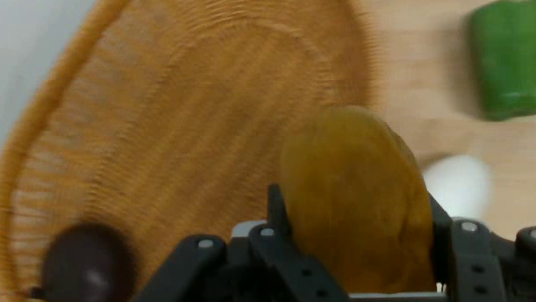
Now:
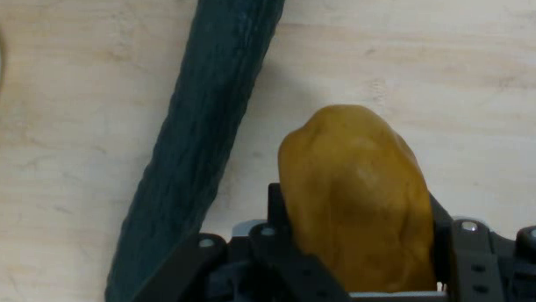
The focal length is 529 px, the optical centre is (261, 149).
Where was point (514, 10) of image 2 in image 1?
out of view
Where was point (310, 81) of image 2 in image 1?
out of view
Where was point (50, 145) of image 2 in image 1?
hidden
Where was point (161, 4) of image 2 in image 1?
out of view
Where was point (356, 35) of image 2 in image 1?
out of view
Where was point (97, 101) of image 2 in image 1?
out of view
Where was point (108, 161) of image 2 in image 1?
out of view
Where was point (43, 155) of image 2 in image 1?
hidden
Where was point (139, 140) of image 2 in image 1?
out of view
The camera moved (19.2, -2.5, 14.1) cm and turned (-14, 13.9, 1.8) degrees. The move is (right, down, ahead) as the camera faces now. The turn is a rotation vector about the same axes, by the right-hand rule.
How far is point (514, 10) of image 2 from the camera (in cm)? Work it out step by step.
In image 1: out of view, so can't triangulate
Estimated depth ≈ 25.3 cm
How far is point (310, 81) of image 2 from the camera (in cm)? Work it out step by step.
In image 1: out of view, so can't triangulate
Estimated depth ≈ 26.1 cm
